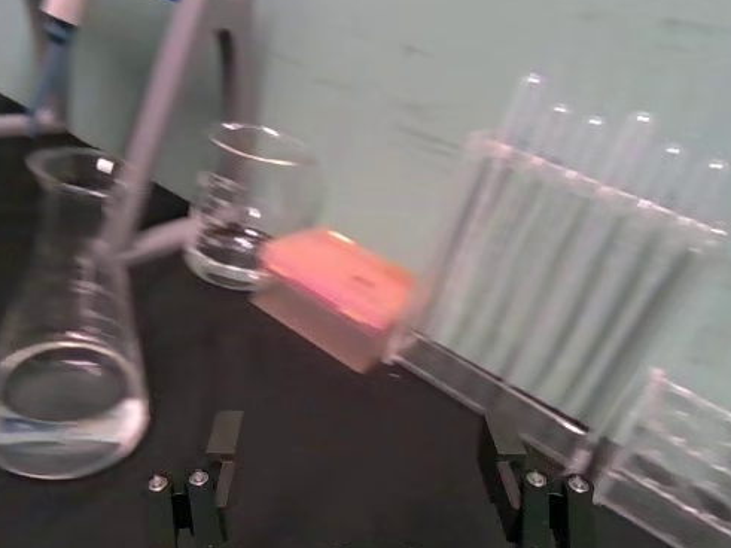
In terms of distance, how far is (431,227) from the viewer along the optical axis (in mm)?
488

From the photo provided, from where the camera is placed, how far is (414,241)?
1.641 feet

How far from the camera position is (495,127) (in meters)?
0.441

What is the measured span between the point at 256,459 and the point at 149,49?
0.456 metres

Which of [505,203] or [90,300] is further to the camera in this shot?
[505,203]

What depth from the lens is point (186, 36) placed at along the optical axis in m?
0.410

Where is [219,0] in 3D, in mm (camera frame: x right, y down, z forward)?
(-108, -202, 417)

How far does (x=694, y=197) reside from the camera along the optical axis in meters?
0.386

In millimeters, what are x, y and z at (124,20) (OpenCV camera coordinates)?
(-258, -272, 599)

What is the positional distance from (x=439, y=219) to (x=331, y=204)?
0.345ft

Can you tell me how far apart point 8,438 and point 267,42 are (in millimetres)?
386

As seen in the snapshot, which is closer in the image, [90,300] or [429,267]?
[90,300]

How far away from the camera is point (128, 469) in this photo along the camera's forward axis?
0.302 metres

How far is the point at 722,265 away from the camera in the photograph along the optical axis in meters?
0.394

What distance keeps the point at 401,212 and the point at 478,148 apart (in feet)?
0.285

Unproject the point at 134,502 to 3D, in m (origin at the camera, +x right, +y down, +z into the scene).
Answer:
(-0.114, 0.113, 0.289)

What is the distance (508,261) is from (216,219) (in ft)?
0.755

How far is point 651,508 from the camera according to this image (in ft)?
1.255

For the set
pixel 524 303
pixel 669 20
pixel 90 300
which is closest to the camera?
pixel 90 300

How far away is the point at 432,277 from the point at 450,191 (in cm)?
7.0

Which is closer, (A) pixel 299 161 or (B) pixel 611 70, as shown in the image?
(B) pixel 611 70

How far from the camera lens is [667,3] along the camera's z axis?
0.366 meters

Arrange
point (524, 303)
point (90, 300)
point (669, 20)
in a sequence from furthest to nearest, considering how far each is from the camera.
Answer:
1. point (524, 303)
2. point (669, 20)
3. point (90, 300)
